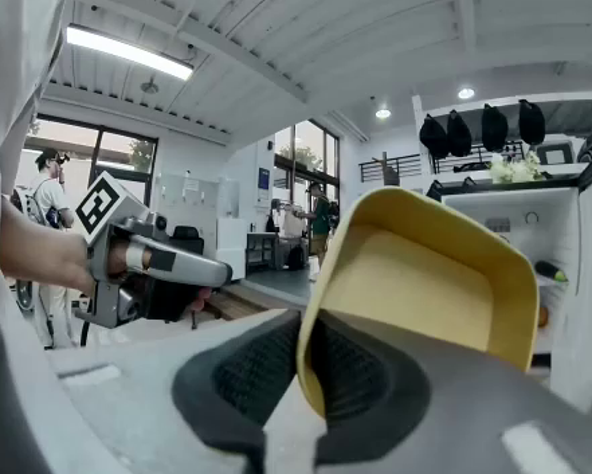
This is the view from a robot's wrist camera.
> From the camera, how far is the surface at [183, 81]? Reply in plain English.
Roughly 1.94m.
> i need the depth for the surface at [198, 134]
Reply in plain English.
Close to 3.09m.
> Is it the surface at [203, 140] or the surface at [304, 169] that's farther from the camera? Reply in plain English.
The farther one is the surface at [304, 169].
